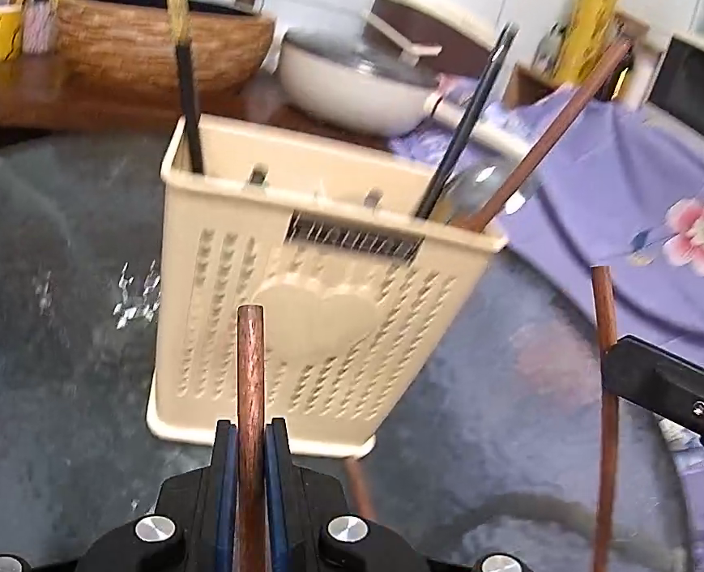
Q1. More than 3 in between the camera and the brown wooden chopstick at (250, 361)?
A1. Yep.

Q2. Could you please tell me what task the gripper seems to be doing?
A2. Putting chopsticks into a holder

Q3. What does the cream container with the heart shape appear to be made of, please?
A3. Plastic

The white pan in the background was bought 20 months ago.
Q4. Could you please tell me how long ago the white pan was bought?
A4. The white pan was bought 20 months ago.

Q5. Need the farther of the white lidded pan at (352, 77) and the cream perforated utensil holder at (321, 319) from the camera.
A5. It's the white lidded pan.

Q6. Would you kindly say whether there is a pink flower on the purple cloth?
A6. Yes, there is.

